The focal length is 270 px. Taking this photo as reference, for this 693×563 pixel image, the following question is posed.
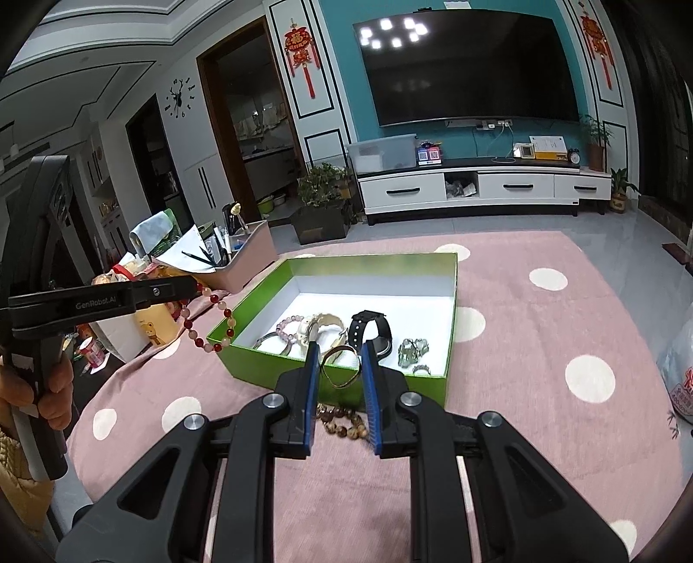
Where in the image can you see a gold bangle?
[341, 367]

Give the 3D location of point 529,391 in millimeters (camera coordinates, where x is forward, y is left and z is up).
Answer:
(206, -190, -112)

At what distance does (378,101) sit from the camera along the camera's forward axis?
167.8 centimetres

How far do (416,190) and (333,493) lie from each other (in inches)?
71.80

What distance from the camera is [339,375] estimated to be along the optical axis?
221 mm

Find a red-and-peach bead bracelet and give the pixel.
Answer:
(212, 329)

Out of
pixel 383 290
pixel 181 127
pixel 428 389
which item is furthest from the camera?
pixel 181 127

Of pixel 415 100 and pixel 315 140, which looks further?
pixel 315 140

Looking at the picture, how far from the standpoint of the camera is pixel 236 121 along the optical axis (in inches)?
138.17

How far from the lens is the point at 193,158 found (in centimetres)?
243.9

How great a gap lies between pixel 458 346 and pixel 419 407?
0.818 feet

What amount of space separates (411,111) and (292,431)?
212.8 cm

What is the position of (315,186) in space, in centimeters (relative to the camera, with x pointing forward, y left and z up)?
(199.8, 21.8, 74.8)

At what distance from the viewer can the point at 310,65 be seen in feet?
5.37

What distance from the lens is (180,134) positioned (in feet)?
7.52

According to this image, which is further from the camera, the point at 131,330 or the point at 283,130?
the point at 283,130

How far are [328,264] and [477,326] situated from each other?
0.24 meters

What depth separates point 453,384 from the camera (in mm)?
248

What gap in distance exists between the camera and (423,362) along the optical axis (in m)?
0.28
